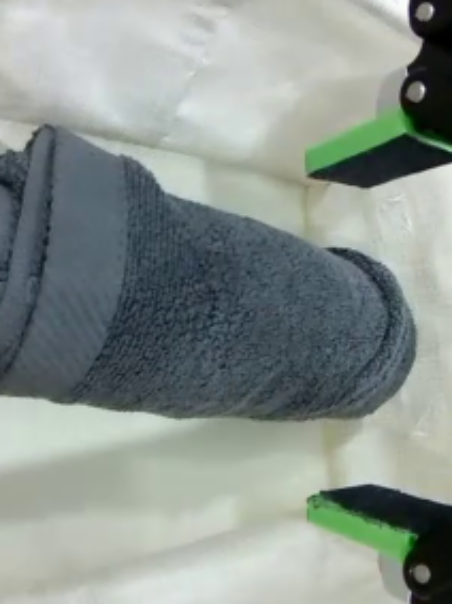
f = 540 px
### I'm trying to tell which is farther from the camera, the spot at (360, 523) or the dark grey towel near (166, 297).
dark grey towel near (166, 297)

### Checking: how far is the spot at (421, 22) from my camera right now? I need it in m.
0.097

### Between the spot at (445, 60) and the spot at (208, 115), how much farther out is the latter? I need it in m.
0.135

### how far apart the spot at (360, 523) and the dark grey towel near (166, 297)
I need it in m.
0.077

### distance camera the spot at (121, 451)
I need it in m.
0.211

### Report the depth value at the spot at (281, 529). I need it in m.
0.242

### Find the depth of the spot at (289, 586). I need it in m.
0.192

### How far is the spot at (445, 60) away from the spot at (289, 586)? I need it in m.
0.187

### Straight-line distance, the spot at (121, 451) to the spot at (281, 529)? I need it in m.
0.090

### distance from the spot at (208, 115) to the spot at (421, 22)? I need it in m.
0.144

